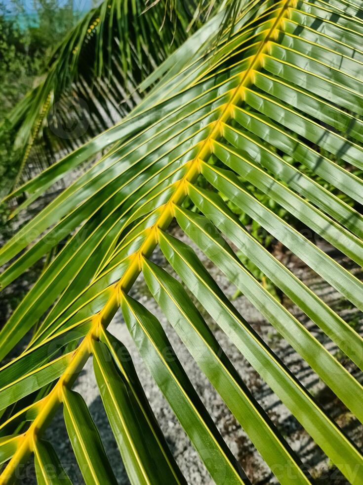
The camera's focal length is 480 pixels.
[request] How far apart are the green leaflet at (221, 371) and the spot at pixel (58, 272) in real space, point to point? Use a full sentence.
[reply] The estimated distance from the spot at pixel (58, 272) to the green leaflet at (221, 371) is 45 cm.
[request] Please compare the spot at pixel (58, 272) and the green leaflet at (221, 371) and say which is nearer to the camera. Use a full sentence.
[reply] For the spot at pixel (58, 272) versus the green leaflet at (221, 371), closer to the camera is the green leaflet at (221, 371).
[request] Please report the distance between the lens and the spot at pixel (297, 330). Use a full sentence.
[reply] From the look of it, the spot at pixel (297, 330) is 77 cm from the camera.
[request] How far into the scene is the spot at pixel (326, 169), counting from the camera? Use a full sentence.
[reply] The spot at pixel (326, 169) has a depth from the camera of 92 cm.
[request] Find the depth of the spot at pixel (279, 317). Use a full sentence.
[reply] The estimated depth of the spot at pixel (279, 317) from the camera is 78 cm.
